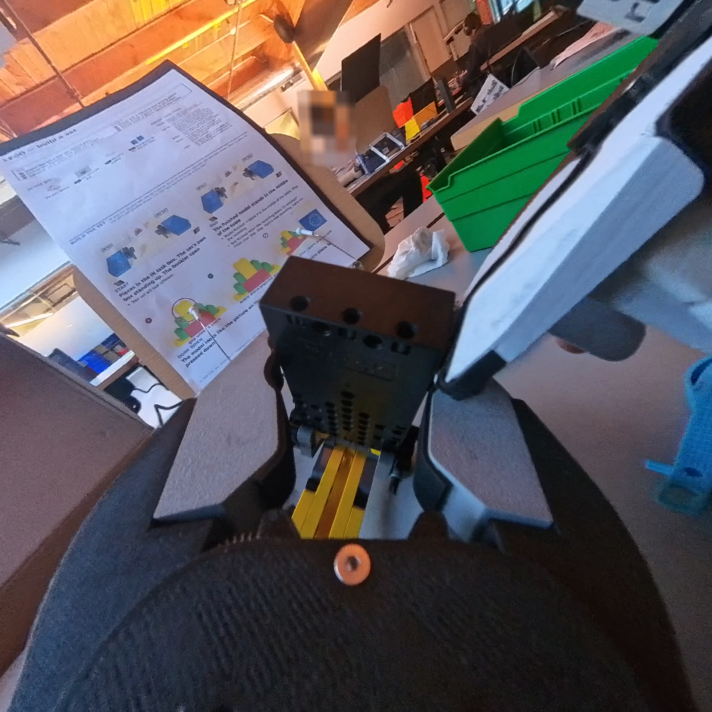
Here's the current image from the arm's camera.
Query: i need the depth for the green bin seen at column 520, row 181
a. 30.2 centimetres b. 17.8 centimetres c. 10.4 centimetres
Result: a
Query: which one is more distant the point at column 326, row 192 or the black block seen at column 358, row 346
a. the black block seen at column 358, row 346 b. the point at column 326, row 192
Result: b
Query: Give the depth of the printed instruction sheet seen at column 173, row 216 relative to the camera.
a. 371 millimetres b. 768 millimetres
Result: a
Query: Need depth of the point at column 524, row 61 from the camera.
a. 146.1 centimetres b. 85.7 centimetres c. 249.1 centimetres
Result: c
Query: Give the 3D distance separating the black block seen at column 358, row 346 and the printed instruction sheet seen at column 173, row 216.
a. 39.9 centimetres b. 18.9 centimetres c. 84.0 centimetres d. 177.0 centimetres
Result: a
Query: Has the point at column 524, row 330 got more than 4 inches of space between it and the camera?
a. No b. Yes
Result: a
